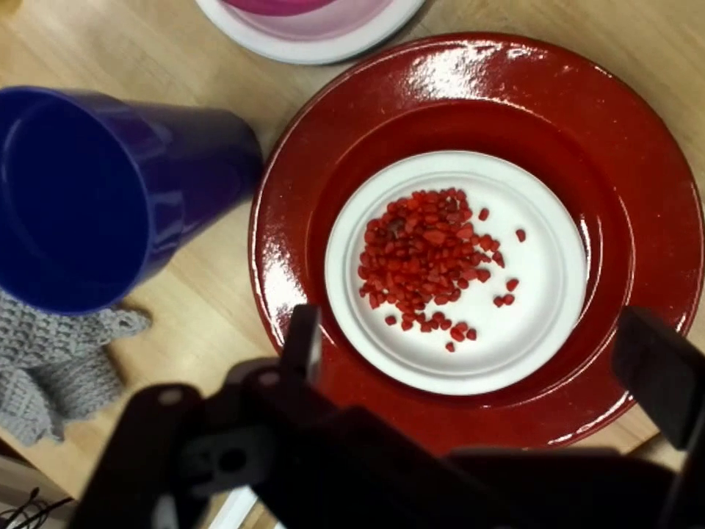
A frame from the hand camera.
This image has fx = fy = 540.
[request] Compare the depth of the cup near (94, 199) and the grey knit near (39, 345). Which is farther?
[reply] The grey knit
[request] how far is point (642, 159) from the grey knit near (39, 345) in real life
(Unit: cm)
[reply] Approx. 40.1 centimeters
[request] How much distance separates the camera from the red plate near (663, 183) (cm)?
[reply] Approx. 27.7 centimeters
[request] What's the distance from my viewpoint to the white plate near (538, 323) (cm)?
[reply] Approx. 32.0 centimeters
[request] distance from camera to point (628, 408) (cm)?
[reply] Approx. 31.4 centimeters
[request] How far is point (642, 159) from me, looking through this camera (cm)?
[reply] Approx. 27.6 centimeters
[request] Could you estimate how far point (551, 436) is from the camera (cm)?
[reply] Approx. 33.3 centimeters
